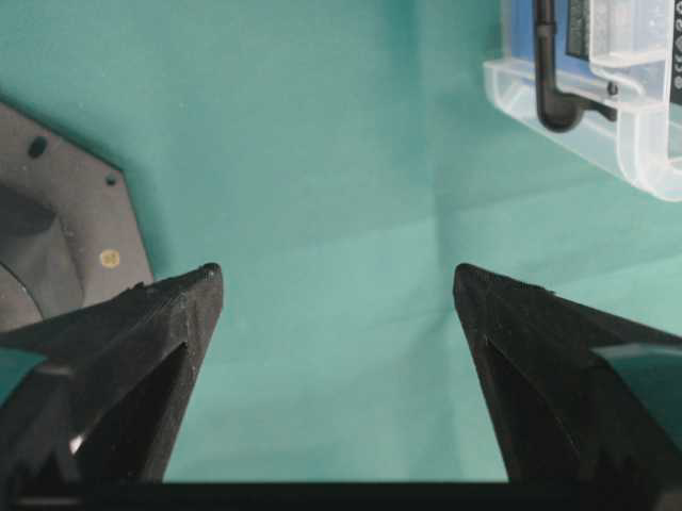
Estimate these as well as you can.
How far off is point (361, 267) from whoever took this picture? Looks like 43.7 centimetres.
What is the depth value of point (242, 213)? About 40.7 centimetres.
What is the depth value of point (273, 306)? Maybe 43.5 centimetres.
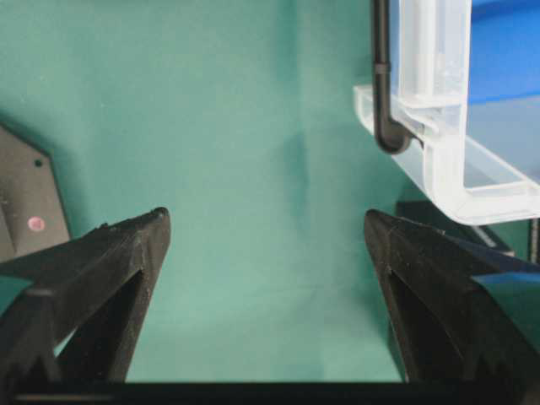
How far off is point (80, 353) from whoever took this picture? Looks like 12.9 centimetres.
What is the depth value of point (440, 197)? About 24.5 centimetres.
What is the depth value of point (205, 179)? Maybe 39.8 centimetres.
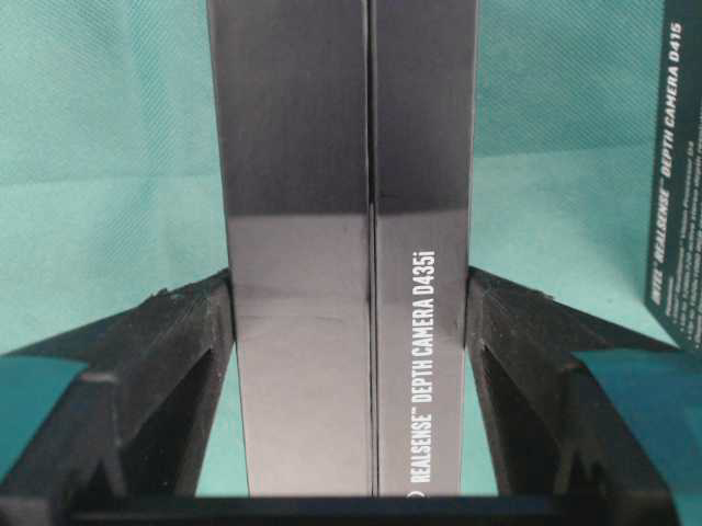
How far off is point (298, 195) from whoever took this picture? Looks like 13.9 centimetres.
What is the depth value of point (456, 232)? About 14.3 centimetres.
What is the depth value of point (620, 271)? Maybe 27.3 centimetres.
